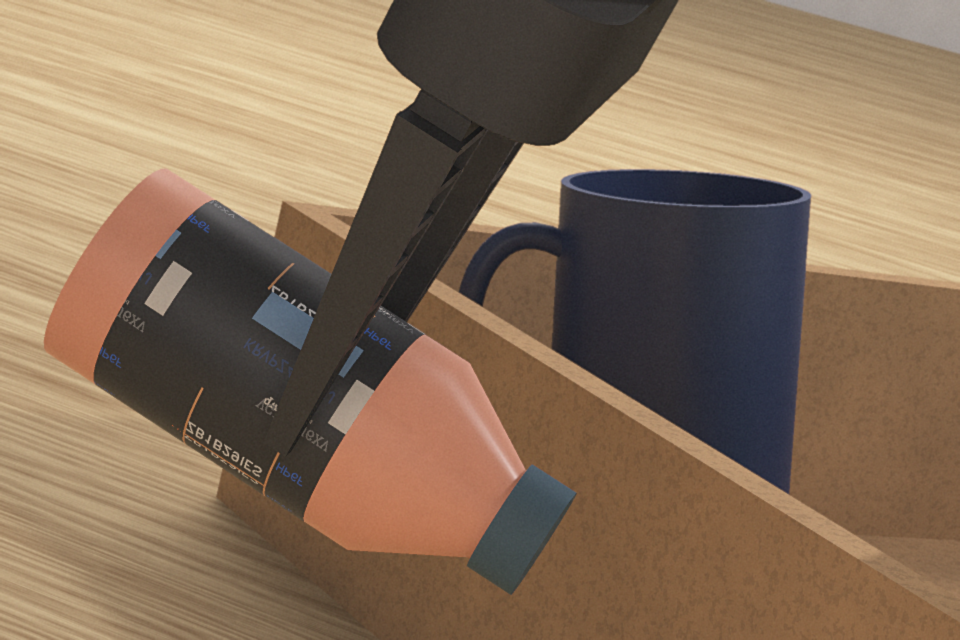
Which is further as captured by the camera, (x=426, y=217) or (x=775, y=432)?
(x=775, y=432)

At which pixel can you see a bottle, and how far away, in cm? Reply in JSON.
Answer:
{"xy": [229, 357], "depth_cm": 64.2}

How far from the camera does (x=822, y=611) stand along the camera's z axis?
2.392ft

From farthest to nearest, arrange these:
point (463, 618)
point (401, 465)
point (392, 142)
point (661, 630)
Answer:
point (463, 618) → point (661, 630) → point (401, 465) → point (392, 142)

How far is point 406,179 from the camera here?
1.916ft

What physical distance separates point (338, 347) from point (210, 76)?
1466 mm

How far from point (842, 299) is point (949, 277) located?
83.2cm

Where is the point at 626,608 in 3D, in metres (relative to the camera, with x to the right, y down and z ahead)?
(0.044, 0.087, 0.806)

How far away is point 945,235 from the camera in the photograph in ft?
7.069

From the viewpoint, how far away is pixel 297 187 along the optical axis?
5.578 feet

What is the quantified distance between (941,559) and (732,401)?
285 mm

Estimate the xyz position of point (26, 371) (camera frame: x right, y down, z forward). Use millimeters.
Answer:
(-194, 22, 1147)

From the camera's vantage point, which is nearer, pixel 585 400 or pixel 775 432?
pixel 585 400

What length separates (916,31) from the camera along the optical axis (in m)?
3.966

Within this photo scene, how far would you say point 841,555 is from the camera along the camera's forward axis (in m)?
0.725

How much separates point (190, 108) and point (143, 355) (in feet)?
4.145

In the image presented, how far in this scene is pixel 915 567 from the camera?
1165mm

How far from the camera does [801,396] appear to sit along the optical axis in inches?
45.41
